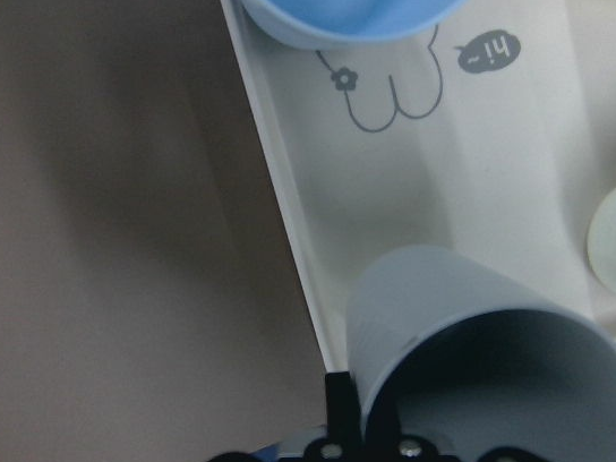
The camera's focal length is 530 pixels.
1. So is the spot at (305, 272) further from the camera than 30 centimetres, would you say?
No
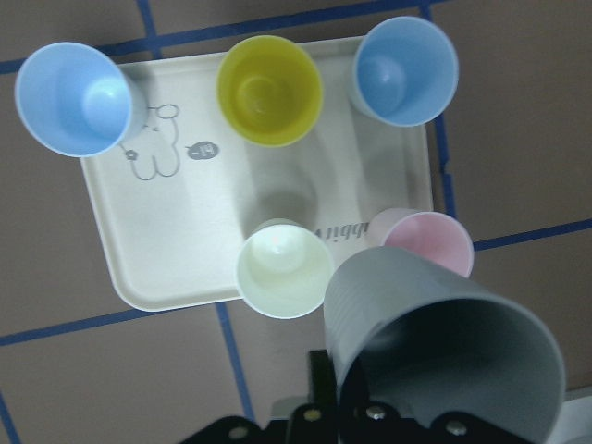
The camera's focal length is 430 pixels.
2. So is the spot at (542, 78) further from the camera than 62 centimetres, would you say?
No
